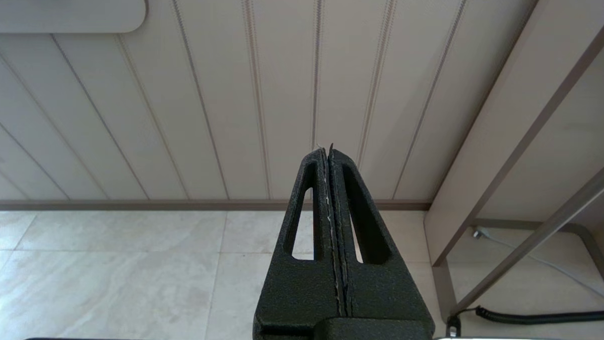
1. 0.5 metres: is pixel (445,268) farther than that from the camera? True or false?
true
